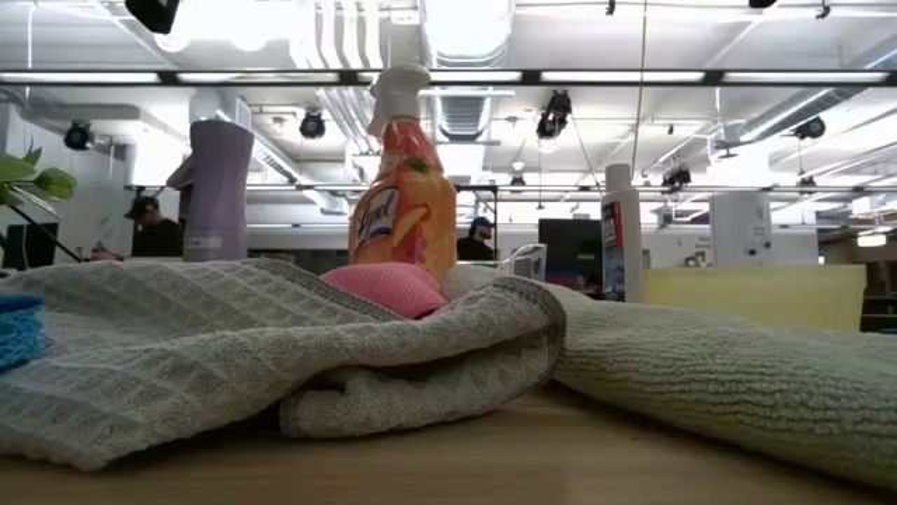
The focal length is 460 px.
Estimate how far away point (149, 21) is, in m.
0.464
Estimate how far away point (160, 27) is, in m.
0.472
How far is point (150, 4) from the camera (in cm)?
47.4
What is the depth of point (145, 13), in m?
0.452
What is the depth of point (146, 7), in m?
0.469
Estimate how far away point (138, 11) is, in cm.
44.9
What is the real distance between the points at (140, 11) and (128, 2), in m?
0.016
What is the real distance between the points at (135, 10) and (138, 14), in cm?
0.5
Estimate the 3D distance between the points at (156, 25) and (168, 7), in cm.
2.8
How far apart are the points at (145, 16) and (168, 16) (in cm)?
3.4
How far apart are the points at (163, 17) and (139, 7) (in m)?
0.034
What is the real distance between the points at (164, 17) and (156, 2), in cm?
1.5
